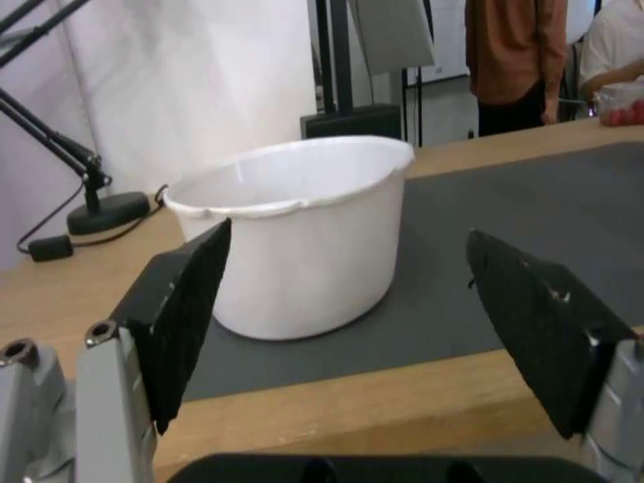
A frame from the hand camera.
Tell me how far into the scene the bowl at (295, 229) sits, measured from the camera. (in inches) Its depth is about 8.6 in.
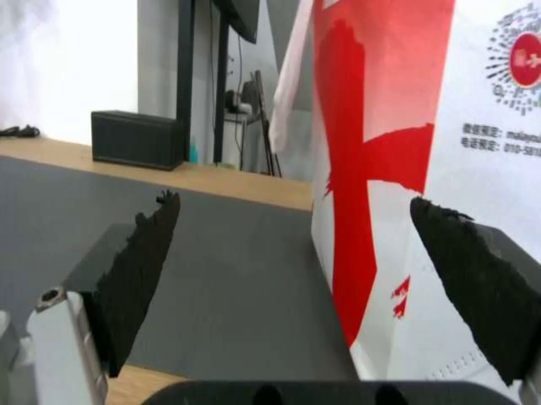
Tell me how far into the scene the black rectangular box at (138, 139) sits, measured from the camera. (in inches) Its depth is about 27.5 in.
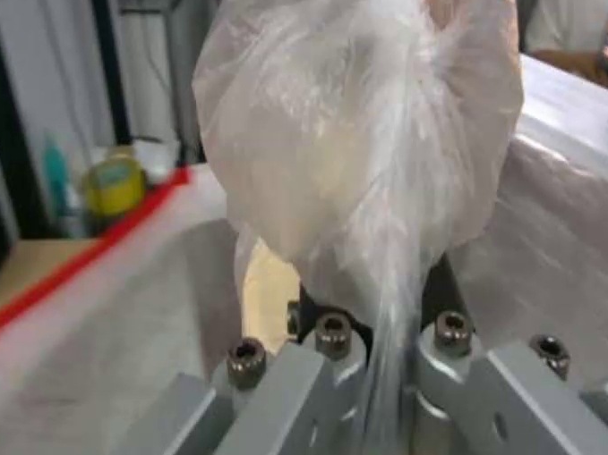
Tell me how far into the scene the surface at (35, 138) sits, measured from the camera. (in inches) Its depth is about 40.9 in.
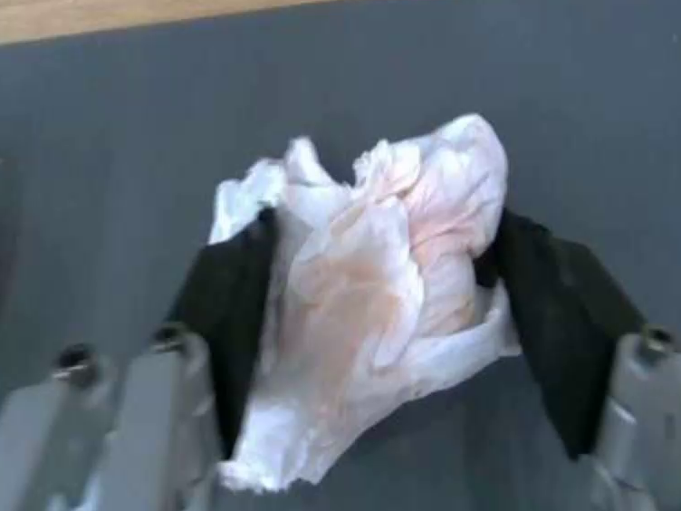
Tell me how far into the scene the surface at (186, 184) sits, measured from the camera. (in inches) Its depth is about 5.4 in.
